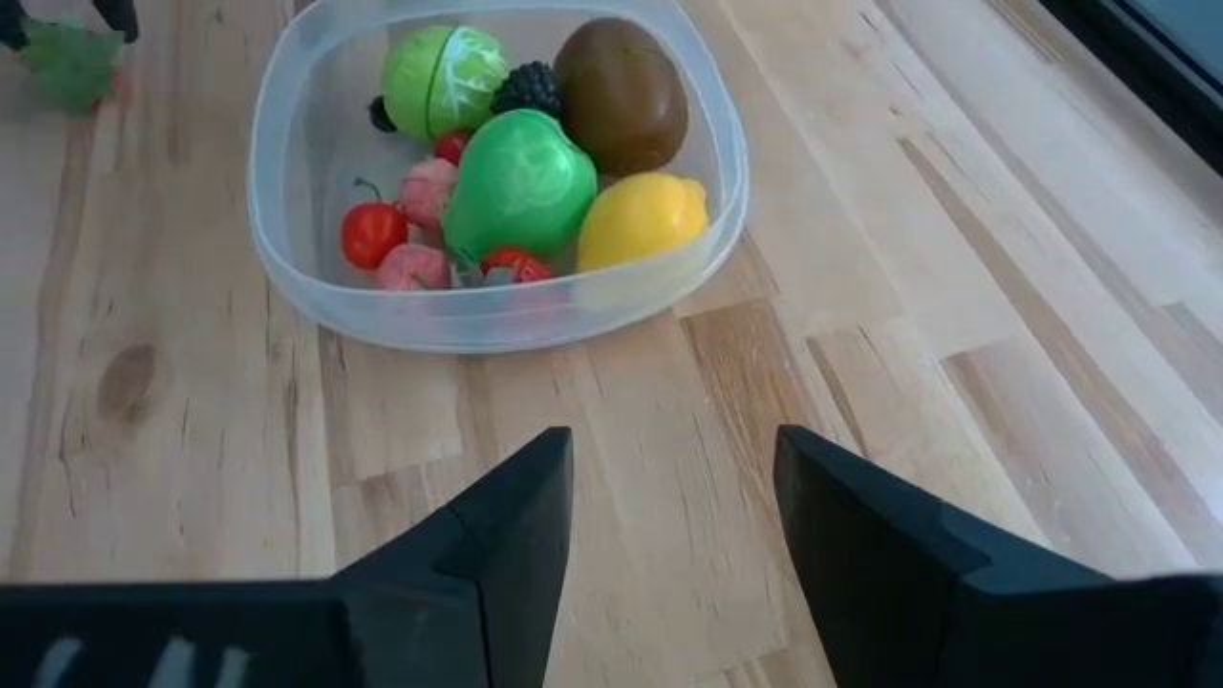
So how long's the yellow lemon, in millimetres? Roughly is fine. Estimated 44 mm.
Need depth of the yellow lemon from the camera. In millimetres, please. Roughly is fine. Roughly 207 mm from the viewpoint.
